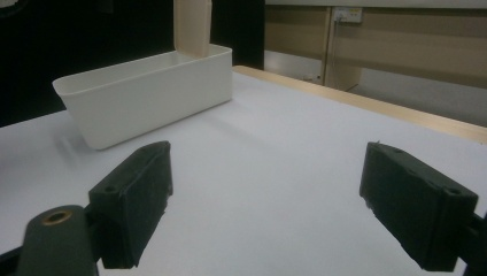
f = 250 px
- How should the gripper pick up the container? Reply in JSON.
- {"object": "container", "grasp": "pinch one side wall at the rim", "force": "gentle", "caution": "keep it level and avoid hitting the wooden piece"}
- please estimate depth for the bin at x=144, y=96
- Roughly 37.2 cm from the viewpoint.
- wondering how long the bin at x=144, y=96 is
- I'd put the bin at x=144, y=96 at 25.7 cm.
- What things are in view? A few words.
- Plastic container, flat wooden piece, table, gripper fingers
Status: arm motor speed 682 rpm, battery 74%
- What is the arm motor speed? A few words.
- 682 rpm
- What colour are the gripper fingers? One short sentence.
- The gripper fingers are black.
